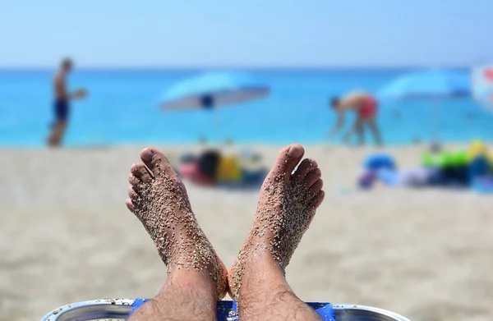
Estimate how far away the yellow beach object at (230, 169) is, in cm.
578.9
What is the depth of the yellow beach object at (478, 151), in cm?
555.5
